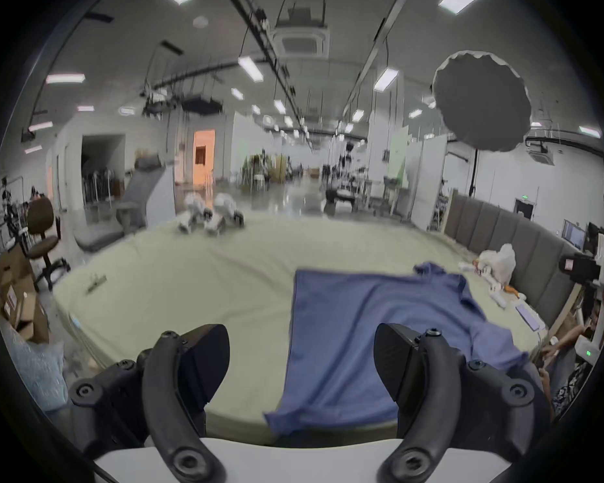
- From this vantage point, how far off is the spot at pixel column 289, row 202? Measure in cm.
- Approximately 419.2 centimetres.
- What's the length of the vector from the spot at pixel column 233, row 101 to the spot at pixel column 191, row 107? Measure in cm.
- ~172.5 centimetres
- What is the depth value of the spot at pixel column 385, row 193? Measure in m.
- Maybe 4.586 metres.
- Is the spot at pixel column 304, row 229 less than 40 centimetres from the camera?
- nope
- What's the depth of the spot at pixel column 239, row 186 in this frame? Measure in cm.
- I'd say 604.5 centimetres.
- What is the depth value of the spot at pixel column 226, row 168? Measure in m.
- That's 6.480 metres.
